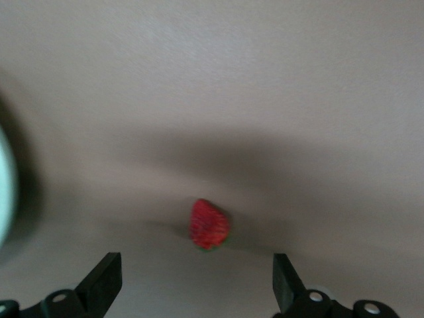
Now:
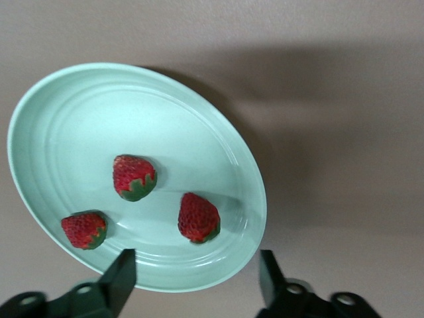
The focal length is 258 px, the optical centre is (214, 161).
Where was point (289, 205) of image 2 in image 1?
[61, 212]
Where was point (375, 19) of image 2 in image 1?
[126, 74]
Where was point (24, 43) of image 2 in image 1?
out of view
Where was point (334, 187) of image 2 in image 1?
[99, 201]
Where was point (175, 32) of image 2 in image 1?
out of view
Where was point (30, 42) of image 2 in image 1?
out of view
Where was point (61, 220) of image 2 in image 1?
out of view
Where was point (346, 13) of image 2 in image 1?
[107, 64]
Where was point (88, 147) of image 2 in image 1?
out of view
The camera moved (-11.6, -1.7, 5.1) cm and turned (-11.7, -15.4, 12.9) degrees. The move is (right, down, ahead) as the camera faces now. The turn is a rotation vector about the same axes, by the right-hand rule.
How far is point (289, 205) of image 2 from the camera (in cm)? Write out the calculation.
In image 1: (61, 212)
Lens distortion: small
Corrected for the turn = (61, 212) rotated by (11.7, 15.4, -12.9) degrees = (153, 178)
Parallax in x = 153 - 289 = -136 px
Pixels from centre = 153 - 214 = -61 px
Depth = (focal length · move right - pixels from centre · move ahead) / parallax = (258 · (-11.6) - (-61) · 5.1) / (-136) = (-2992.8 - (-311.1)) / (-136) = -2681.7 / (-136) = 19.7 cm
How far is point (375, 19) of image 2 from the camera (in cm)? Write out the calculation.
In image 1: (126, 74)
Lens distortion: small
Corrected for the turn = (126, 74) rotated by (11.7, 15.4, -12.9) degrees = (171, 34)
Parallax in x = 171 - 375 = -204 px
Pixels from centre = 171 - 214 = -43 px
Depth = (focal length · move right - pixels from centre · move ahead) / parallax = (258 · (-11.6) - (-43) · 5.1) / (-204) = (-2992.8 - (-219.3)) / (-204) = -2773.5 / (-204) = 13.6 cm
